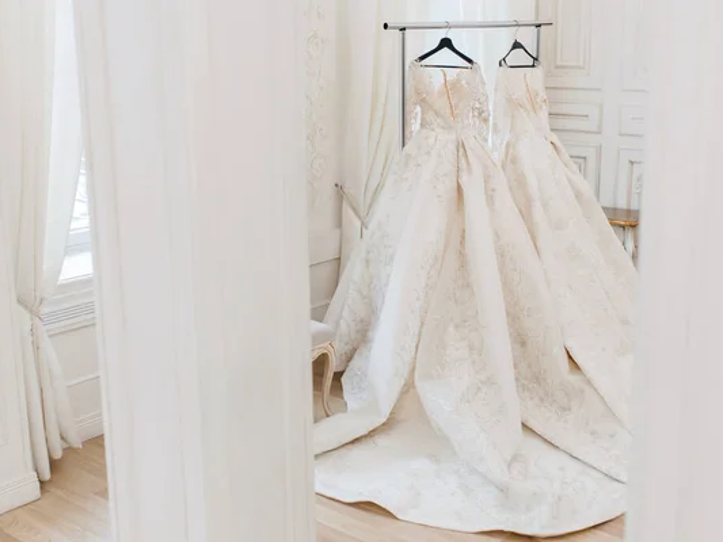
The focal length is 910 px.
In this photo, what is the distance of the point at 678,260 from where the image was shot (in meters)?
0.88

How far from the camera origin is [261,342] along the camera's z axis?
155 centimetres

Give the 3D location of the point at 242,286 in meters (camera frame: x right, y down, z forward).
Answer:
(-0.20, 0.03, 1.51)

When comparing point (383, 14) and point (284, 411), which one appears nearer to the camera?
point (284, 411)

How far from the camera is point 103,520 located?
2.76 metres

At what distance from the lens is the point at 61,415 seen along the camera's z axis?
10.2ft

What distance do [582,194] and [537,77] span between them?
509mm

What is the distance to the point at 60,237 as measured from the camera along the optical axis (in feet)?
10.2

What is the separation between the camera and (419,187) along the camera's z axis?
332 cm

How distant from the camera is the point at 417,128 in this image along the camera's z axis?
348cm

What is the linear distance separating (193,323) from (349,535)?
1321 mm

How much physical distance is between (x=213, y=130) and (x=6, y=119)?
1615mm

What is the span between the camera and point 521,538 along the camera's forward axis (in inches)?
100.0

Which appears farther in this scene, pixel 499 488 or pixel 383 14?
pixel 383 14

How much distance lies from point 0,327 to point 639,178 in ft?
10.5

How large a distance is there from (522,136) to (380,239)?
2.29 feet

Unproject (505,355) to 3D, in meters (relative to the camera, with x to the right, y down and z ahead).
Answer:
(0.48, 0.28, 3.02)

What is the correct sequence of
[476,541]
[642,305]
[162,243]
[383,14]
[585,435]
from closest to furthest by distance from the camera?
1. [642,305]
2. [162,243]
3. [476,541]
4. [585,435]
5. [383,14]

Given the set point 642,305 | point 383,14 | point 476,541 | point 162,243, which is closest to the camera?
point 642,305

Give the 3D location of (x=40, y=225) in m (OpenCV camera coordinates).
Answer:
(-1.03, -0.15, 2.92)

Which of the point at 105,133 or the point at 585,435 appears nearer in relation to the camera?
the point at 105,133

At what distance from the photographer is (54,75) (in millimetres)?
3017

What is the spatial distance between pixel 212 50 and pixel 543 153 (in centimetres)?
236
